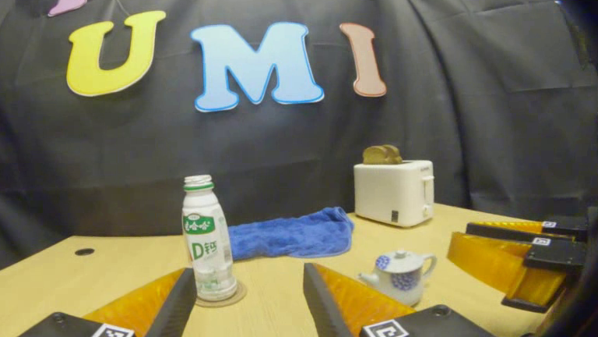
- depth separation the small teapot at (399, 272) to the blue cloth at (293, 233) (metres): 0.282
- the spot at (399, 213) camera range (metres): 0.588
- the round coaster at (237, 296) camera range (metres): 0.320
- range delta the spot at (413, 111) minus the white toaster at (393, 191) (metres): 0.224
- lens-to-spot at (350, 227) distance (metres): 0.566
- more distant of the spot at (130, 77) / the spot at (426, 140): spot at (426, 140)
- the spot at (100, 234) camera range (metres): 0.513
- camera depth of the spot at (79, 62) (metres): 0.463
